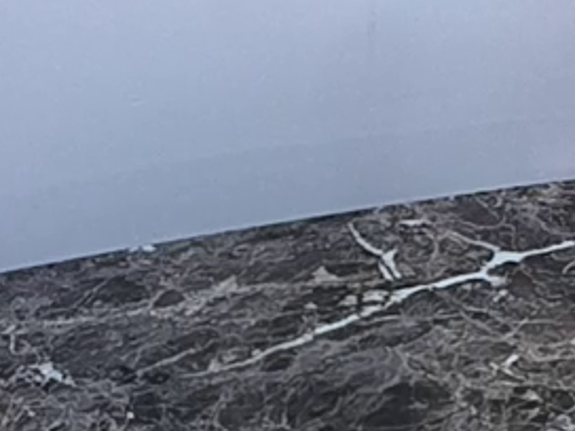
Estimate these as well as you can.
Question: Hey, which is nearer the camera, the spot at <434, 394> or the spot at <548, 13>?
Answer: spot at <434, 394>

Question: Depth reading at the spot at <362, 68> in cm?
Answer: 46.0

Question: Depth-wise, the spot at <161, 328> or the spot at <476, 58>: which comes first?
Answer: spot at <161, 328>

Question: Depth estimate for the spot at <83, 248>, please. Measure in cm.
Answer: 47.7

